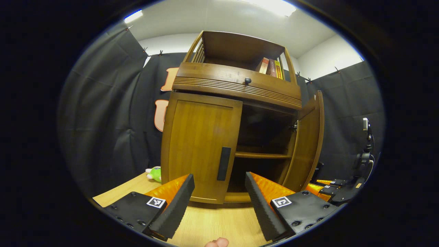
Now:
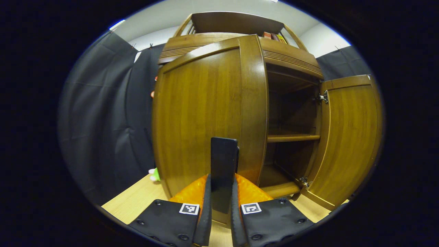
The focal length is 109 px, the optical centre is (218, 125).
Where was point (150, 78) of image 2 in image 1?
[156, 86]
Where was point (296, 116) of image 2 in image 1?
[275, 138]
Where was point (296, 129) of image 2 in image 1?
[274, 148]
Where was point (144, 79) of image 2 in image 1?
[150, 86]
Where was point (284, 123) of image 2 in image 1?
[266, 142]
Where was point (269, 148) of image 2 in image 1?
[251, 161]
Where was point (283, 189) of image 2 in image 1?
hidden
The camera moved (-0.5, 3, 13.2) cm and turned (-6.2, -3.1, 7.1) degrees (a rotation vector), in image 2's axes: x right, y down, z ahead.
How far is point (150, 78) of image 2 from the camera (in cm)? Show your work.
In image 1: (156, 86)
Lens distortion: too large to triangulate
Estimated depth ≈ 89.9 cm
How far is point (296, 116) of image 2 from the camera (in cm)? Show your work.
In image 1: (275, 138)
Lens distortion: too large to triangulate
Estimated depth ≈ 45.4 cm
